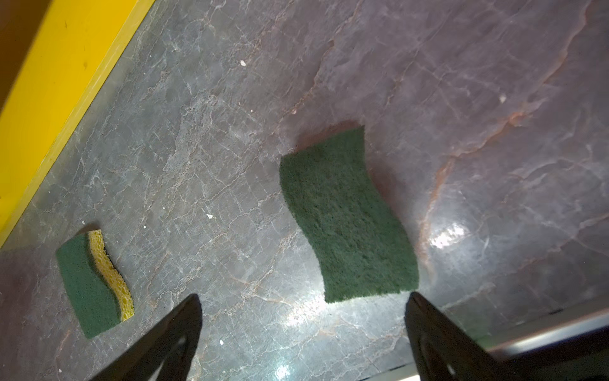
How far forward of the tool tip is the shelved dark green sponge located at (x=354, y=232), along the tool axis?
about 6.0 cm
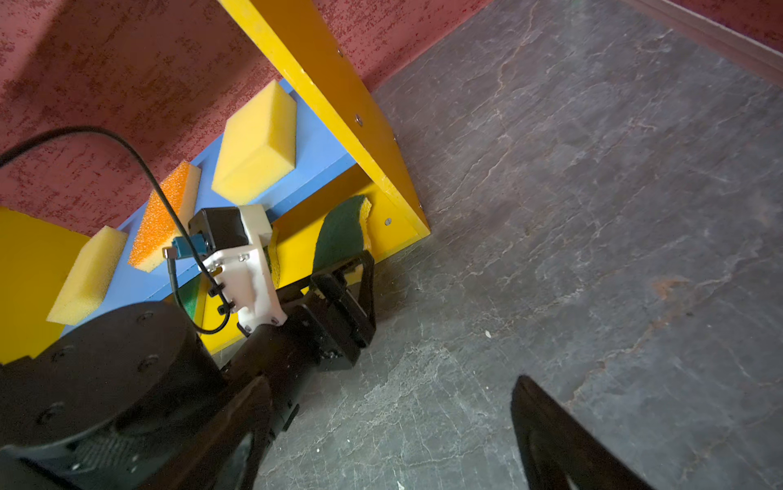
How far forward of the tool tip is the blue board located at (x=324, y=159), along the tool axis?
about 16.1 cm
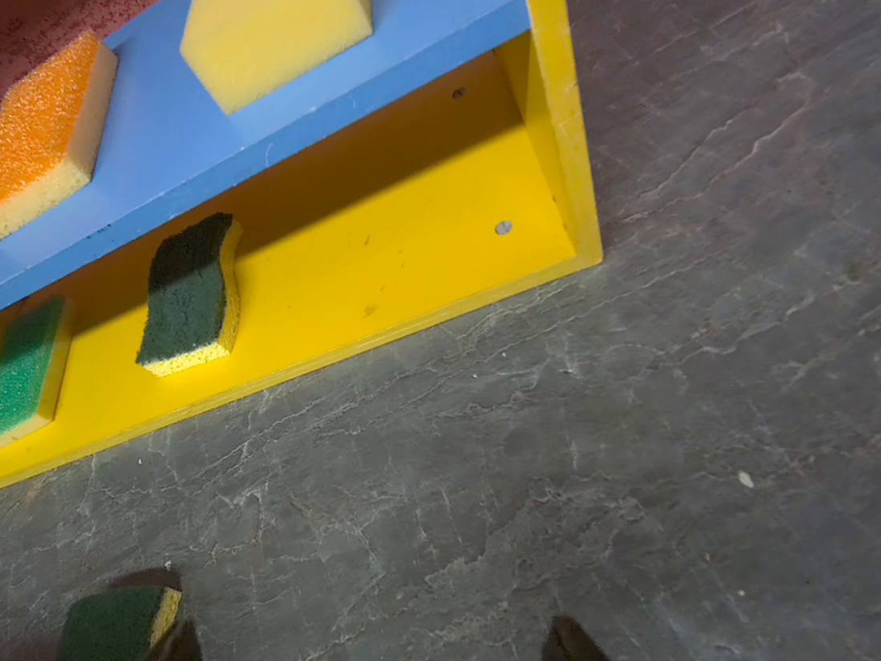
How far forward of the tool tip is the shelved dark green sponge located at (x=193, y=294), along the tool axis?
about 28.3 cm
